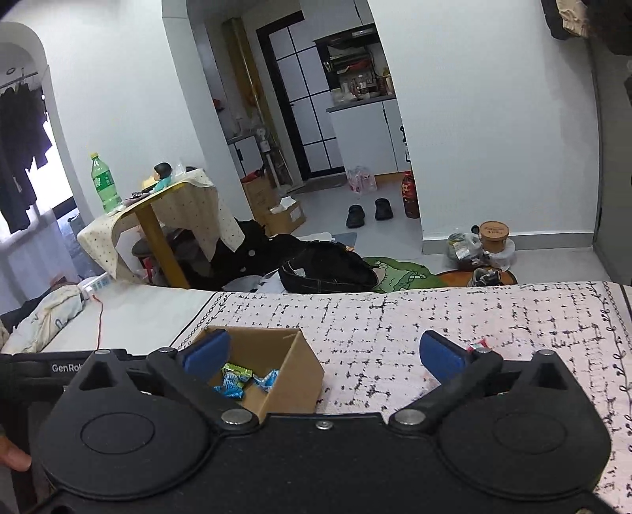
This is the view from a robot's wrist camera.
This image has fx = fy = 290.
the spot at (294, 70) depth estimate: 269.6 centimeters
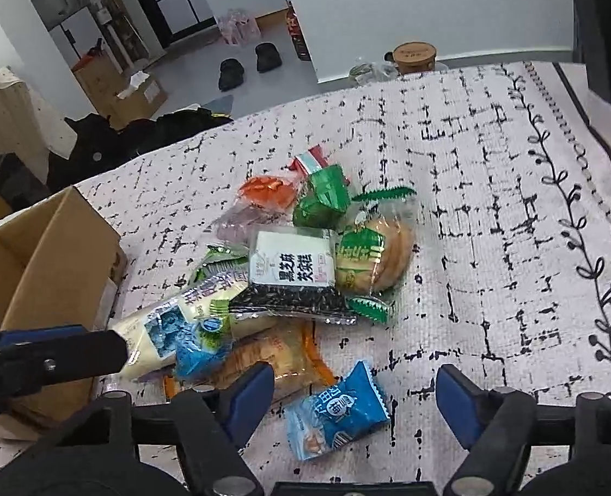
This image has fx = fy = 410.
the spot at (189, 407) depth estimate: 8.6 centimeters
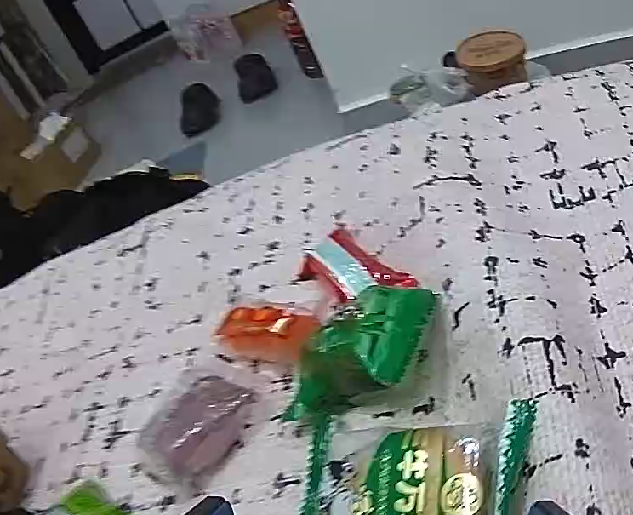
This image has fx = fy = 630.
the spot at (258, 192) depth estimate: 39.4 centimeters
